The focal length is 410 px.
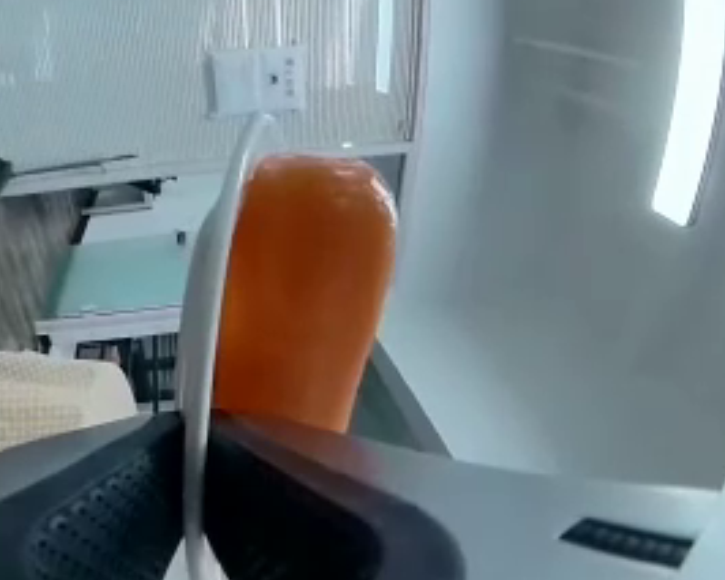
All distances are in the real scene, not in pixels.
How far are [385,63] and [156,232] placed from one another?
1954mm

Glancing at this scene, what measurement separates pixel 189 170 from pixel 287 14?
0.814 m

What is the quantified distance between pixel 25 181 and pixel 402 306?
2.190 meters

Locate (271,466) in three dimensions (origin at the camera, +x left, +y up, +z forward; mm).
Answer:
(16, -37, 82)

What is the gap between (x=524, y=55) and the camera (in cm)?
210.5

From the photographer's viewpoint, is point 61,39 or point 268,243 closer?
point 268,243

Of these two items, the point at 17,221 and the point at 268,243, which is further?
the point at 17,221

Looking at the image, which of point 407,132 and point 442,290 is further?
point 442,290

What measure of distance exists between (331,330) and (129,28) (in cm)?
172.7

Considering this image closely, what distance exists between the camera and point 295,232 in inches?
3.86

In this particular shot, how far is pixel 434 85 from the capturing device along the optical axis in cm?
198.2

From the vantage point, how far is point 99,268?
2244mm

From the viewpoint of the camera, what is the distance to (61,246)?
2.335 metres

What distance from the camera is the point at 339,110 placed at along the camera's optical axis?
1.831m

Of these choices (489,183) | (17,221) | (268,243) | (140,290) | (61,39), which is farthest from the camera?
(489,183)

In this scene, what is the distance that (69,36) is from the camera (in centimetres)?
111.1

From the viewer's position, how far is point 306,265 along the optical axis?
10.1cm

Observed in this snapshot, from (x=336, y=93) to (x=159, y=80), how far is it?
807mm

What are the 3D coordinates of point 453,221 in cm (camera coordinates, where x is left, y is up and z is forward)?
(-54.2, 38.5, 253.1)

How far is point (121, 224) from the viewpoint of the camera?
9.048 ft

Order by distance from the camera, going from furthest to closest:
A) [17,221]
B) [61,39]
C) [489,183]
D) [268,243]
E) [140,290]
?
[489,183], [140,290], [17,221], [61,39], [268,243]

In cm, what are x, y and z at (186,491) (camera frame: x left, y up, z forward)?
(4.1, -5.4, 9.7)

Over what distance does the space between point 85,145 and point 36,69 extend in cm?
39.5
